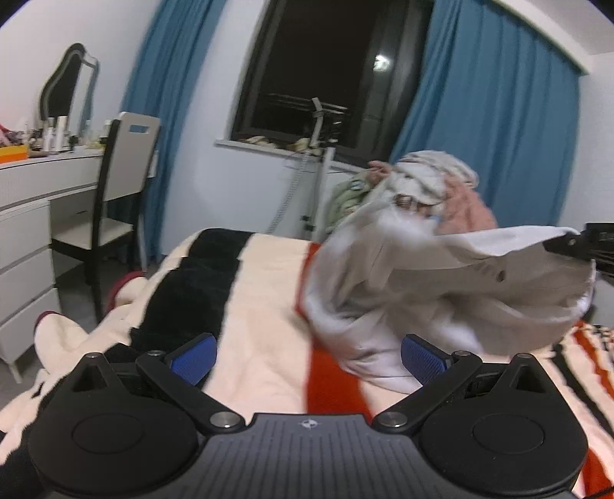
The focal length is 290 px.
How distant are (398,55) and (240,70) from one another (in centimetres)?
99.0

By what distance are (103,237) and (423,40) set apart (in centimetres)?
213.7

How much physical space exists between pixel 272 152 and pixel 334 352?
145.9 cm

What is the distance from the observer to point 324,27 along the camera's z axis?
52.90 inches

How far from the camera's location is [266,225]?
1.657 metres

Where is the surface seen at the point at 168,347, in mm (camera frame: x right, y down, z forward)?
(-150, 85, 265)

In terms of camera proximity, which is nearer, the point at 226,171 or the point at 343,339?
the point at 343,339

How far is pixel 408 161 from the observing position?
129.1 centimetres

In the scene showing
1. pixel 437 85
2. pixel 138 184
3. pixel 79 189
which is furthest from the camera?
pixel 437 85

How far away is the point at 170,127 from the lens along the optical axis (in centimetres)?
140.2

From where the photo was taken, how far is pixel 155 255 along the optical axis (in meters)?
1.648

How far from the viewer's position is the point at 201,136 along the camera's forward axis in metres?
1.515

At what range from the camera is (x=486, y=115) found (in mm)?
1327

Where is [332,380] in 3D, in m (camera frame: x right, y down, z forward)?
(0.022, 0.124, 0.294)

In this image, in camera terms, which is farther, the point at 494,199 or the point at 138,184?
the point at 494,199

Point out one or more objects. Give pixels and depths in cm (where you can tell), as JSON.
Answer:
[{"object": "blanket", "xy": [265, 292], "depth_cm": 42.5}, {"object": "garment", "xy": [441, 284]}]

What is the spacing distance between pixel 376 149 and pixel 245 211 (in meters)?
0.879

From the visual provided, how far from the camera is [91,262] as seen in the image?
36.02 inches
